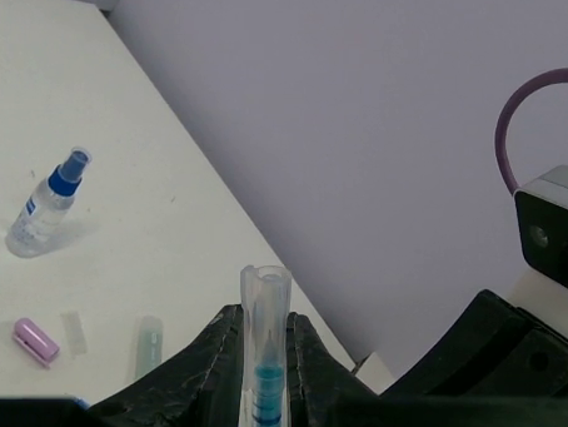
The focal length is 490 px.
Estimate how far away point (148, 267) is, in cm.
55.0
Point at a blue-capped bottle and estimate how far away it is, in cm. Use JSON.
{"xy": [51, 198], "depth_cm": 40.7}
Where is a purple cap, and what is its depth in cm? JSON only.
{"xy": [29, 336], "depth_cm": 39.9}
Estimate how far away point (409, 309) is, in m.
0.71
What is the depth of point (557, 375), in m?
0.17
